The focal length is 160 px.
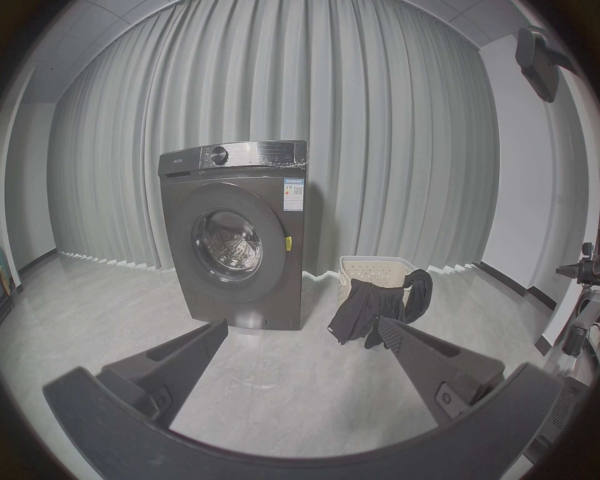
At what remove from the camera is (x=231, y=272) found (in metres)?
0.68

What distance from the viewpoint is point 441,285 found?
1.10 metres

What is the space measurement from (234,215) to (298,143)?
347mm

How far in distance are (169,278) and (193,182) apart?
104.2cm

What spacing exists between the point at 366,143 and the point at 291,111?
1.757 feet

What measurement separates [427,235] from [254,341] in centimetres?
154.8

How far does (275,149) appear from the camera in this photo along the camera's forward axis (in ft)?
1.61

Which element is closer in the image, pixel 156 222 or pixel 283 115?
pixel 283 115

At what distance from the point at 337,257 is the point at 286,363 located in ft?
2.81

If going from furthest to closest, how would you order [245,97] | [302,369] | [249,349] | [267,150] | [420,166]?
1. [420,166]
2. [245,97]
3. [249,349]
4. [302,369]
5. [267,150]

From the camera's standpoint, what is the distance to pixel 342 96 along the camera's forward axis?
0.90 meters

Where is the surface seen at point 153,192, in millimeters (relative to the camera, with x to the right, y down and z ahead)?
(-1154, -376, 985)

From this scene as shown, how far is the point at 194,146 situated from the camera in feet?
3.09

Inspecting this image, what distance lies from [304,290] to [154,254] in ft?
4.29

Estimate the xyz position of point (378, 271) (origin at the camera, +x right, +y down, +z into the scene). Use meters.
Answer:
(0.433, 0.175, 0.834)

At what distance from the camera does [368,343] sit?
62.0 cm

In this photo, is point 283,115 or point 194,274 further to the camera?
point 283,115

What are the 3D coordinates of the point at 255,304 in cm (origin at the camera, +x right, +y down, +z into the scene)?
(-19.6, 29.1, 68.9)

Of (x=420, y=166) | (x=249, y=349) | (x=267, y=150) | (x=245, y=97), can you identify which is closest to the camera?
(x=267, y=150)

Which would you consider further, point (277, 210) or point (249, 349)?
point (249, 349)

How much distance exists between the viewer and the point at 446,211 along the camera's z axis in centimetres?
116.7

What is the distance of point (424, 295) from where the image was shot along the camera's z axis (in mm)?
559

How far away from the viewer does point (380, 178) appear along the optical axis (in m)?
1.03
